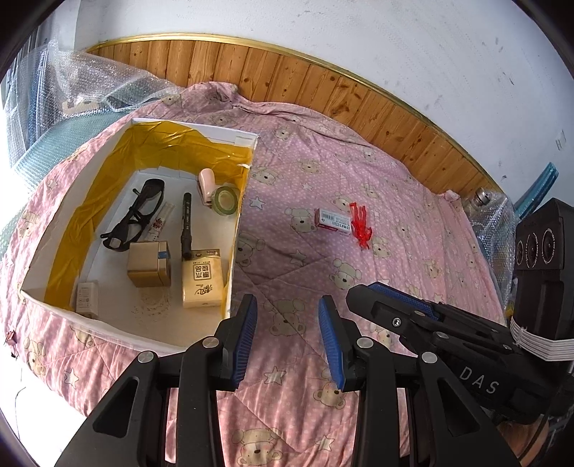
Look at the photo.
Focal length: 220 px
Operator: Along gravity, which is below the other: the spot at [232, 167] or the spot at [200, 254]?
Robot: The spot at [200, 254] is lower.
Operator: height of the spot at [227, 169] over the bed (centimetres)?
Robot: It's 4.3 centimetres up.
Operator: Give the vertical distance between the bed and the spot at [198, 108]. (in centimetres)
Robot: Its height is 2.6 centimetres.
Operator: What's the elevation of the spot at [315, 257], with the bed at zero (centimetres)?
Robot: Its height is 0.0 centimetres.
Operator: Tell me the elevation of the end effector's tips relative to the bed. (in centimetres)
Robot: The drop is 16.3 centimetres.
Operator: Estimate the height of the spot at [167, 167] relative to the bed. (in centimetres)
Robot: It's 2.7 centimetres up.
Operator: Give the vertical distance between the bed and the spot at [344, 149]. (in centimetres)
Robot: Its height is 1.8 centimetres.
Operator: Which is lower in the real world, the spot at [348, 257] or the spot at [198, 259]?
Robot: It's the spot at [348, 257].
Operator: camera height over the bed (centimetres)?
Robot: The camera is at 28.4 centimetres.
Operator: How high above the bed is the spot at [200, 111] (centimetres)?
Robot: It's 2.0 centimetres up.
